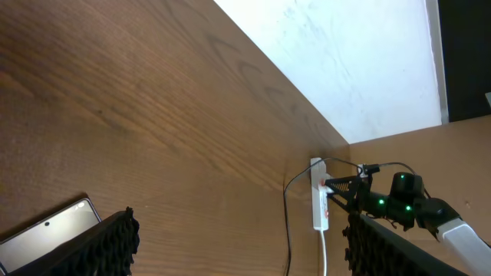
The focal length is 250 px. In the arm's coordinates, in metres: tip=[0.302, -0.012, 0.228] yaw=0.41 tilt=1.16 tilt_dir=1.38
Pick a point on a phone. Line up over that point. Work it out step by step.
Phone: pixel (26, 246)
Spot straight below the gripper: (42, 233)
Gap right in the picture ≈ -0.008 m
Gap up in the picture ≈ -0.011 m
Picture right, in the arm's axes = (cos(yaw), sin(yaw)) = (cos(0.41), sin(0.41)) = (0.917, 0.399)
Picture up, in the arm's axes = (-sin(yaw), cos(yaw)) = (-0.399, 0.917)
Move = gap right × picture right + gap up × picture up = -0.008 × (0.917, 0.399) + (-0.011) × (-0.399, 0.917) = (-0.003, -0.013) m
Target = tip + move = (0.302, -0.012) + (-0.003, -0.013) = (0.299, -0.025) m
Length of the move = √((-0.003)² + (-0.013)²) = 0.013 m
Lined up already (within 0.02 m)? 0.013 < 0.02, so yes
